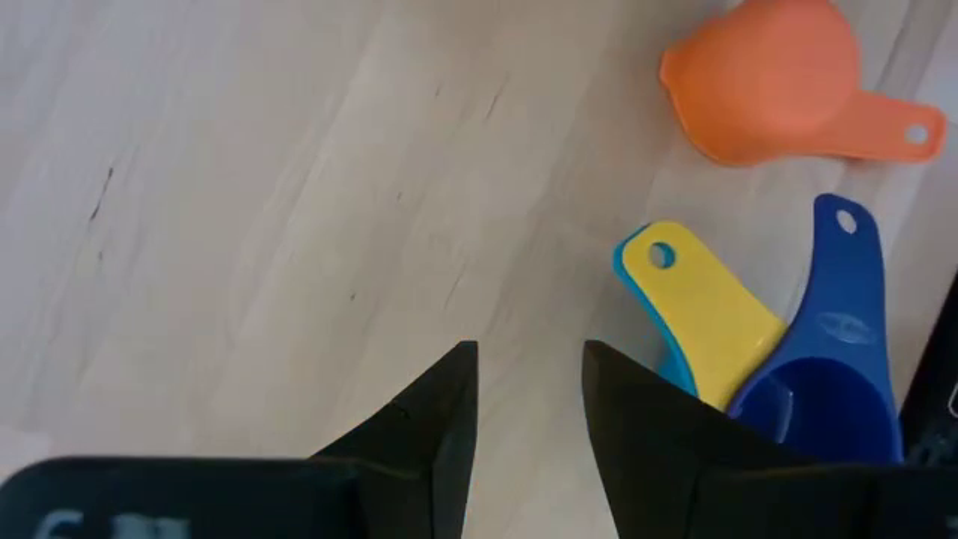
Q: Which side edge of the image is the yellow handle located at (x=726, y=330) close to, right or left?
(1) right
(2) left
A: (1) right
Q: In the camera's view, shifting the gripper which way, left or right, would narrow the sideways gap to the orange plastic measuring cup?
(1) right
(2) left
A: (1) right
Q: As the wrist camera sees it, which direction, right or left, takes the gripper away from contact with the orange plastic measuring cup?
(1) left
(2) right
A: (1) left
